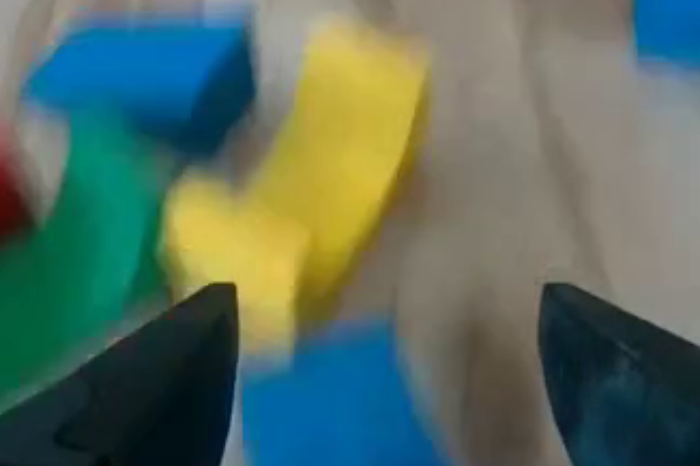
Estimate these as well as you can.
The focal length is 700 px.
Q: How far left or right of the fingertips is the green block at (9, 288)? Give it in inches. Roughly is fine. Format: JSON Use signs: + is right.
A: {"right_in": -3}
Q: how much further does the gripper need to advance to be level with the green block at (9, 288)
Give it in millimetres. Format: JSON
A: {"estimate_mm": 28}
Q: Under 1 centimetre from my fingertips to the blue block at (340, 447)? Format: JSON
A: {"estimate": false}
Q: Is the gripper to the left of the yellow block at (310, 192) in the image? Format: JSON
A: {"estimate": false}
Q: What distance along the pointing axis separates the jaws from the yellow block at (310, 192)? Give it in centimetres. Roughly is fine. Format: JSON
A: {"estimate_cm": 4}
